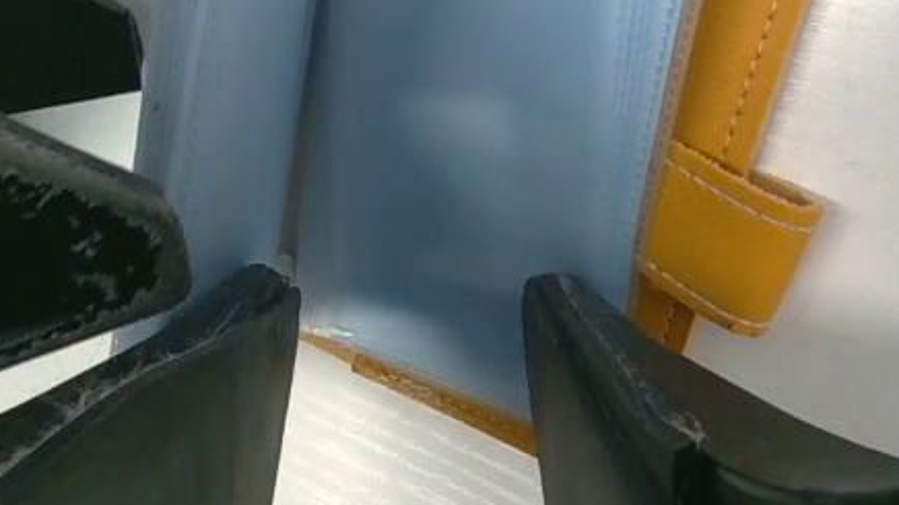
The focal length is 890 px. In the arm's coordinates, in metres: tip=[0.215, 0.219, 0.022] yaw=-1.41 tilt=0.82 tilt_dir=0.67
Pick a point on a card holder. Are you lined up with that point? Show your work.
Card holder: pixel (724, 221)
Where the gripper would land if lowered straight down: (428, 284)
Error right in the image ≈ 0.047 m
Error up in the image ≈ 0.015 m
Image right, in the arm's axes = (cos(yaw), sin(yaw)) = (cos(-1.41), sin(-1.41)) = (0.160, -0.987)
Image up, in the arm's axes = (-sin(yaw), cos(yaw)) = (0.987, 0.160)
Move = error right × image right + error up × image up = 0.047 × (0.160, -0.987) + 0.015 × (0.987, 0.160) = (0.022, -0.044) m
Goal = tip + move = (0.215, 0.219) + (0.022, -0.044) = (0.237, 0.175) m
Distance to move = √(0.022² + (-0.044)²) = 0.049 m
Lined up (within 0.02 m)? 0.049 ≥ 0.02, so no
